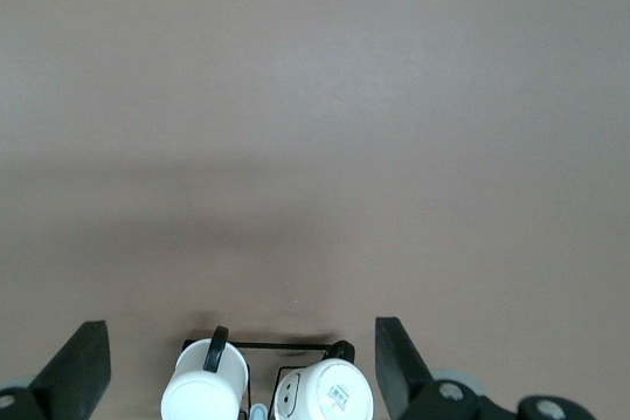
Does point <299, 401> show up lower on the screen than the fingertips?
Yes.
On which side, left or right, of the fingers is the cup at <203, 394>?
Left.
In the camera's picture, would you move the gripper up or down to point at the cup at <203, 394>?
Down.
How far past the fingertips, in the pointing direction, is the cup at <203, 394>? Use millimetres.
~302 millimetres.
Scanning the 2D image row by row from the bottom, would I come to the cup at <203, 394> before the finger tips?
Yes.
